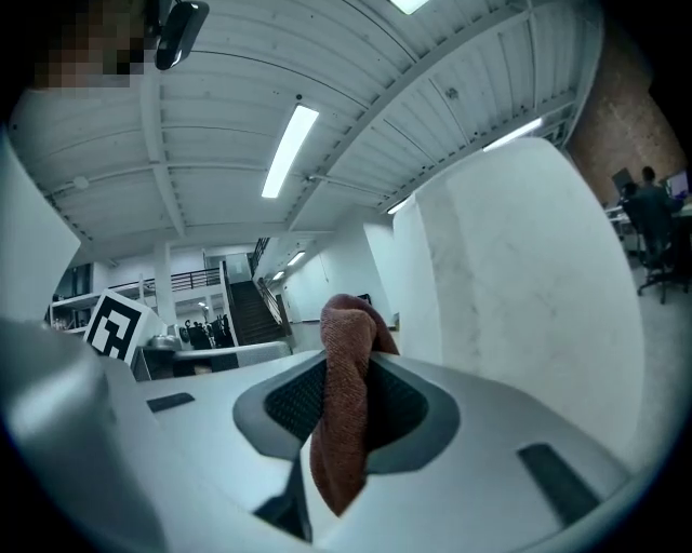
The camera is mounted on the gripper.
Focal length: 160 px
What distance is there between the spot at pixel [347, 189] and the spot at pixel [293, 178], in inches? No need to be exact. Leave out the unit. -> 42
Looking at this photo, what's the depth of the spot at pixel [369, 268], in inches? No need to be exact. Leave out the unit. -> 137
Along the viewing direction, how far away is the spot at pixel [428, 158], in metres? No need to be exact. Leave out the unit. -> 2.43
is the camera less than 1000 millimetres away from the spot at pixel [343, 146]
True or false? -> False
